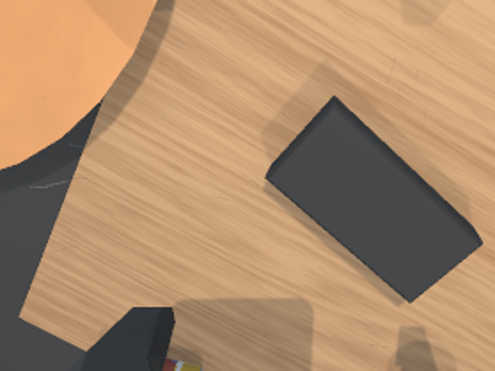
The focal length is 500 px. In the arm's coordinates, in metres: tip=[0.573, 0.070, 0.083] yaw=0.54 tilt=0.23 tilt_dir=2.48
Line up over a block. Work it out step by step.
Block: at (373, 201)
Where the gripper would land: (338, 204)
Offset right in the image ≈ 0.013 m
Offset up in the image ≈ 0.002 m
Image right, in the arm's axes = (cos(yaw), sin(yaw)) = (cos(0.54), sin(0.54)) = (0.858, 0.514)
Image up, in the arm's axes = (-sin(yaw), cos(yaw)) = (-0.514, 0.858)
Move = offset right · image right + offset up · image up = 0.013 · (0.858, 0.514) + 0.002 · (-0.514, 0.858) = (0.010, 0.008) m
New position = tip + move = (0.573, 0.070) + (0.010, 0.008) = (0.583, 0.078) m
Length of the move = √(0.010² + 0.008²) = 0.013 m
Lined up to begin with (within 0.02 m)? 0.013 < 0.02, so yes
